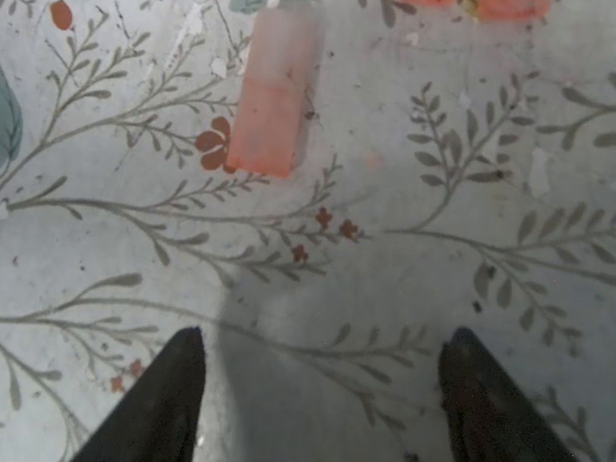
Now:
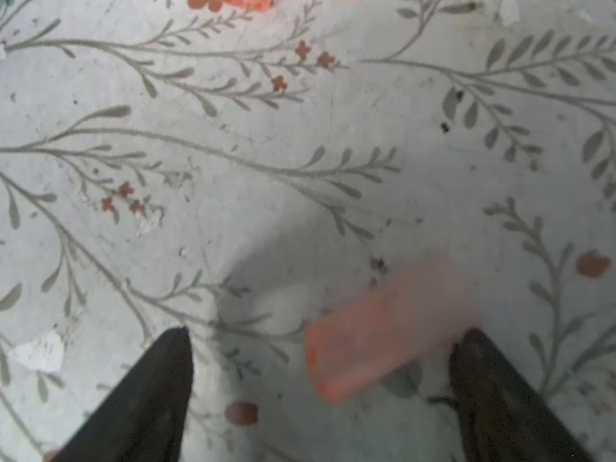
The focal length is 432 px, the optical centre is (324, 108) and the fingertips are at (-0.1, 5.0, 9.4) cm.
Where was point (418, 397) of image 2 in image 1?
out of view
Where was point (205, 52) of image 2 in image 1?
[221, 217]
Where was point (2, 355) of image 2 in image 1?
out of view
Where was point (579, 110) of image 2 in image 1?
out of view
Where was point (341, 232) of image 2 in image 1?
[371, 421]
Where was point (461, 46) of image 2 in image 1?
[490, 218]
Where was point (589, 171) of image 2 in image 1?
out of view
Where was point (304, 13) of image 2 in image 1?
[324, 177]
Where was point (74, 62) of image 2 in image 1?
[81, 224]
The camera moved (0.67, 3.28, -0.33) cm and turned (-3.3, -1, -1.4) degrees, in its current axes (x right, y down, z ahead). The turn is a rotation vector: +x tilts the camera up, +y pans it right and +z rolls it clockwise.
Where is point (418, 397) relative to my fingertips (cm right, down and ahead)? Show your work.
Same point in image 1: out of view, so can't triangulate
Estimated depth ≈ 9.7 cm
Right of the camera ≈ 2.1 cm
Down from the camera ≈ 6.1 cm
Offset = (right, down, depth) − fingertips = (2.1, 6.1, 9.7) − (-0.1, 5.0, 9.4) = (2.2, 1.1, 0.3) cm
Would the fingertips close on that exact spot? maybe
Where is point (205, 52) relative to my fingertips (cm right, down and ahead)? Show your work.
Same point in image 1: (221, 217)
Lens distortion: small
With the camera's turn undone = (221, 217) rotated by (3.3, 1, 1.4) degrees = (228, 188)
Disparity in y = 188 − 52 = 136 px
Pixels from centre = 188 − 108 = 80 px
Depth = (focal length × move down − pixels from centre × move ahead) ÷ disparity = (432 × 3.28 − 80 × (-0.33)) ÷ 136 = (1416.96 − (-26.4)) ÷ 136 = 1443.36 ÷ 136 = 10.6 cm
Right of the camera = (x − centre x) × depth ÷ focal length = (205 − 324) × 10.6 ÷ 432 = -2.9 cm
Down from the camera = (y − centre y) × depth ÷ focal length = (52 − 108) × 10.6 ÷ 432 = -1.4 cm
Offset = (right, down, depth) − fingertips = (-2.9, -1.4, 10.6) − (-0.1, 5.0, 9.4) = (-2.8, -6.4, 1.2) cm
Would the fingertips close on that exact spot? no
